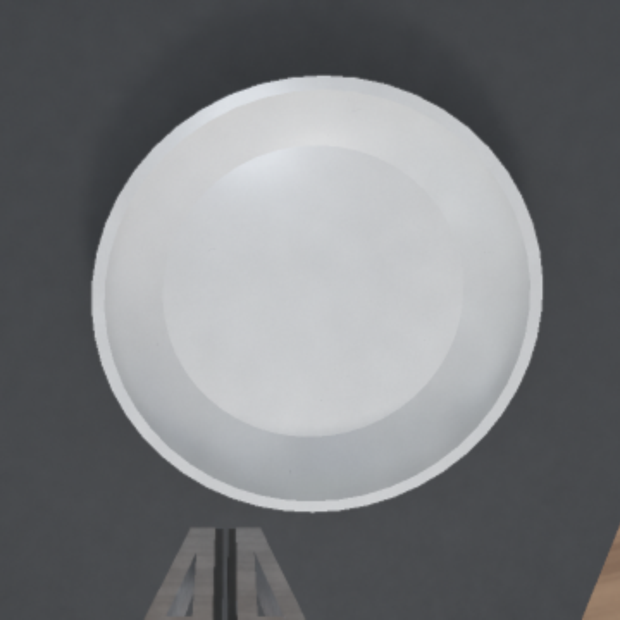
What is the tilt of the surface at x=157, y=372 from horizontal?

around 34 deg

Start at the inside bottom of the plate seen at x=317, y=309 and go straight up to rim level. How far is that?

around 14 mm

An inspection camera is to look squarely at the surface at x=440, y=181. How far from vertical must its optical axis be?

around 32 deg

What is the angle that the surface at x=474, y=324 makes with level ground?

around 32 deg

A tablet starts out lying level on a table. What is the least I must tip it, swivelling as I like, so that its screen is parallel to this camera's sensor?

around 16 deg

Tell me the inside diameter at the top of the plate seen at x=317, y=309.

around 133 mm

